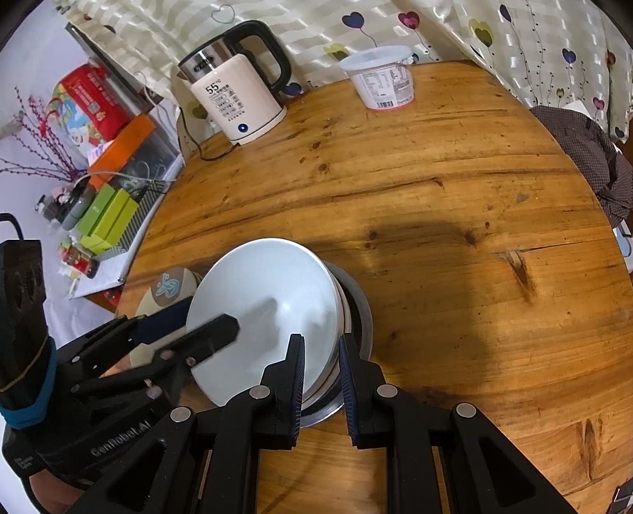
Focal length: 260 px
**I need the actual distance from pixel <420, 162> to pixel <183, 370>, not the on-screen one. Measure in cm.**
29.3 cm

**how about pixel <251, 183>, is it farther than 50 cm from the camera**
No

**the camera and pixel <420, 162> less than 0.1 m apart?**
No

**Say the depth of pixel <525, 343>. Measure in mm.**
132 mm

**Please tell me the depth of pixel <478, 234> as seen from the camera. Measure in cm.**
19.1 cm

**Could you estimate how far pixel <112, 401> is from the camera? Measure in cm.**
7.1 cm

